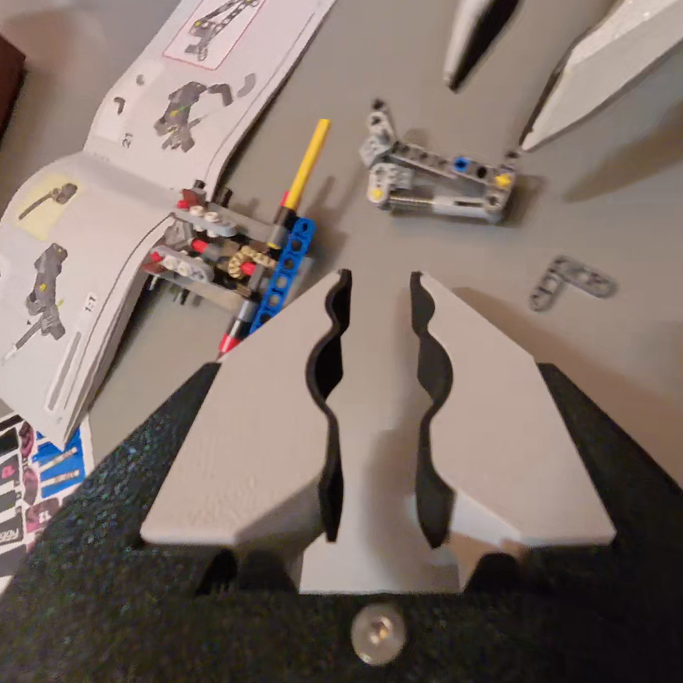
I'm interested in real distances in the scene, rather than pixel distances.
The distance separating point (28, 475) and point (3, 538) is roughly twenty-eight millimetres.
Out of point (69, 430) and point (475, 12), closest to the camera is point (475, 12).
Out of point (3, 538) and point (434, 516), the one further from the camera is point (3, 538).
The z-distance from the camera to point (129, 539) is sixty-seven millimetres.
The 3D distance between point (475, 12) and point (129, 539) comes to one hundred forty-nine millimetres.
